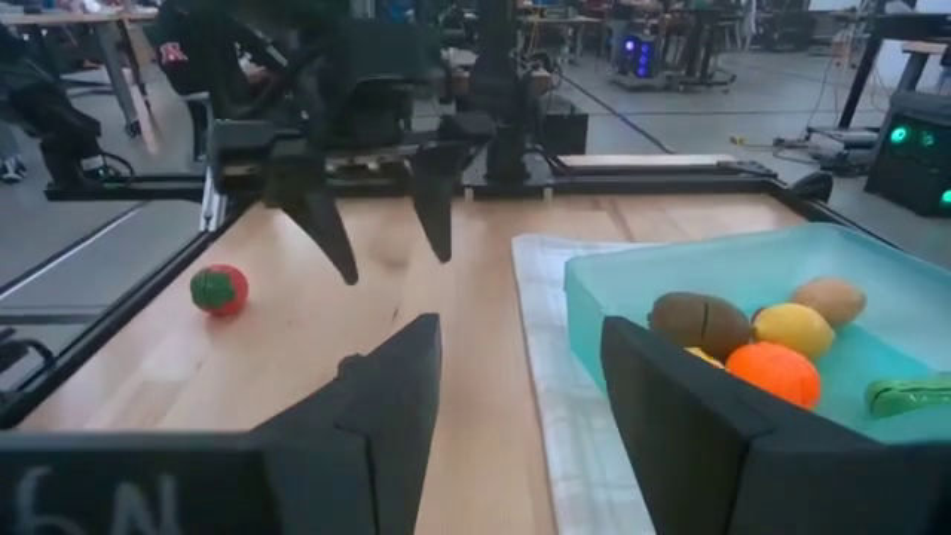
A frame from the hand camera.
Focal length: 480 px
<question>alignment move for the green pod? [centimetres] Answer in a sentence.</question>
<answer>I'd say 23.4 cm to the right and 11.4 cm down.</answer>
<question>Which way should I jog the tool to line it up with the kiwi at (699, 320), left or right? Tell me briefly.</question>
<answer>Going by the photo, right.</answer>
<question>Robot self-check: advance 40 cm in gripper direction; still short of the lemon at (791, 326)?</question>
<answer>no</answer>
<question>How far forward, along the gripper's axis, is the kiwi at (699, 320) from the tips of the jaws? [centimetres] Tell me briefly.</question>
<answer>Around 19.5 cm forward.</answer>
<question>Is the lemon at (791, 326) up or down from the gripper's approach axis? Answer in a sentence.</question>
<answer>For pointing at the lemon at (791, 326), the required vertical shift in gripper coordinates is down.</answer>
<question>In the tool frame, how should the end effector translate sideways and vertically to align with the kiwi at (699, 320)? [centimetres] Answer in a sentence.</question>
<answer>In the gripper's frame, pointing the fingers straight at the kiwi at (699, 320) calls for a shift of 14.2 cm to the right and 9.5 cm down.</answer>
